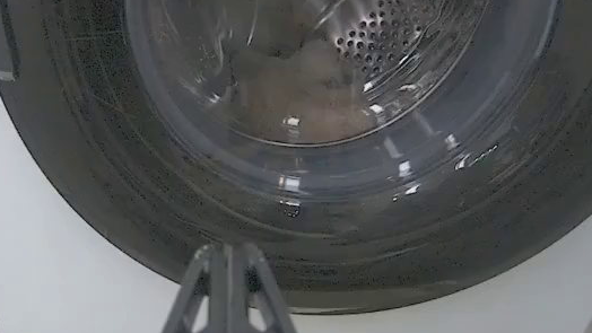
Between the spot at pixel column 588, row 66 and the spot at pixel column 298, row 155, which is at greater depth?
spot at pixel column 298, row 155
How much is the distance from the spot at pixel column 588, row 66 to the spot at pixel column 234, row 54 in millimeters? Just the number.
264
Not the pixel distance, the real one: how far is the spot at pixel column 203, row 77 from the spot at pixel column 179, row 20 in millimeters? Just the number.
51
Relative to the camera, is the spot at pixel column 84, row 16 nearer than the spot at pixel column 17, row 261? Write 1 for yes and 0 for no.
1
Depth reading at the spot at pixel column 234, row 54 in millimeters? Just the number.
475
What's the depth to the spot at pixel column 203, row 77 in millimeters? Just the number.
473
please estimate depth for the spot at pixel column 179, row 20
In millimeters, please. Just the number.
445
